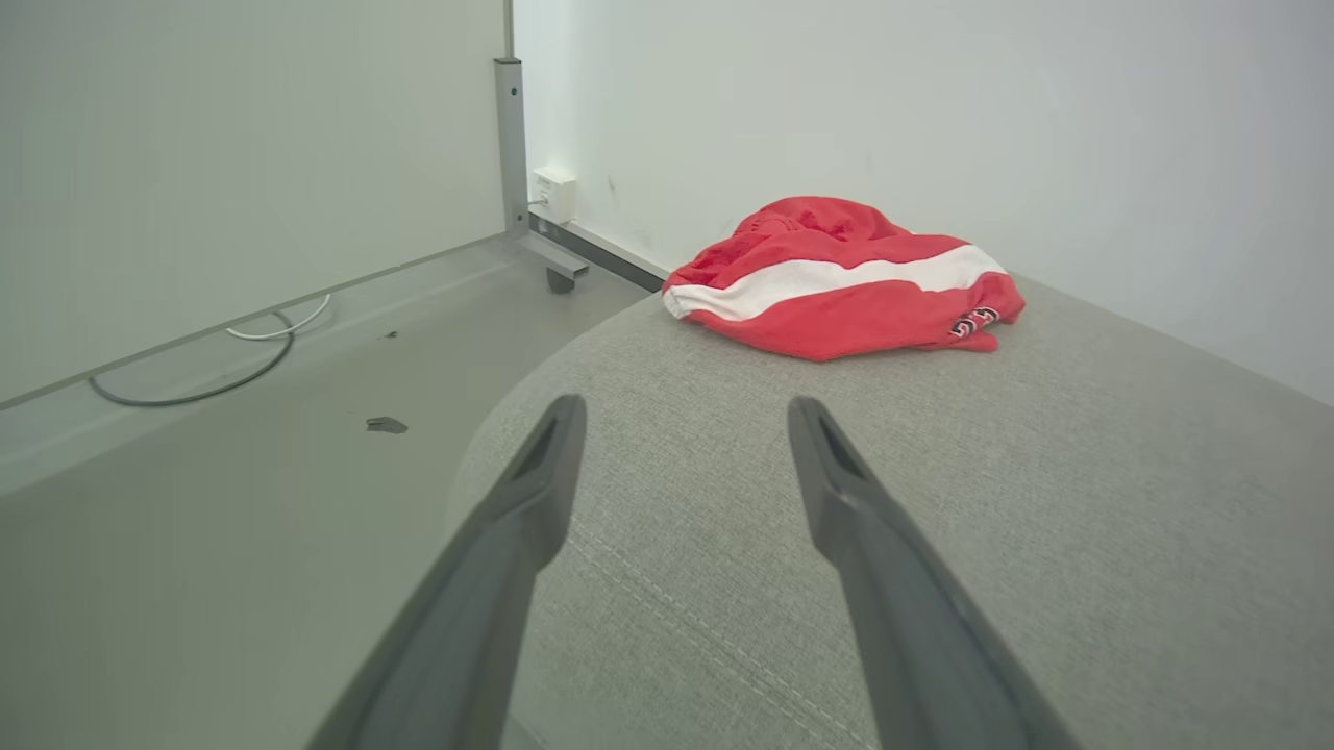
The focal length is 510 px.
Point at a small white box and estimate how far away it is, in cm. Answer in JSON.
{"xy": [553, 183], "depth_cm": 98.4}
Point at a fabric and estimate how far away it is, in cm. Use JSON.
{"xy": [821, 284], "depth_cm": 33.6}
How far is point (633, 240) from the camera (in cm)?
100.5
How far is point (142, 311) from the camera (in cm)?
58.3
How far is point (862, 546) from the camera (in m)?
0.07
